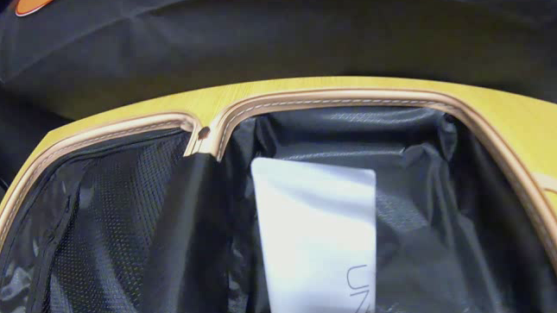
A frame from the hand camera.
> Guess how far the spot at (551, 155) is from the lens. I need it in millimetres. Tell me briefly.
Around 257 millimeters.
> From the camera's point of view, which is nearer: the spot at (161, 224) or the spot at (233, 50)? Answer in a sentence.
The spot at (161, 224) is closer.
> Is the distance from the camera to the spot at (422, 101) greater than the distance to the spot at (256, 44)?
No
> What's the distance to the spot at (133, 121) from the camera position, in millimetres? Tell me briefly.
Around 239 millimeters.
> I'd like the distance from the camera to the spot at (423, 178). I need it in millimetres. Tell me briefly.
About 215 millimeters from the camera.
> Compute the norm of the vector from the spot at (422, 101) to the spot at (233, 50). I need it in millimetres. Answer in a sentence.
I get 275 millimeters.
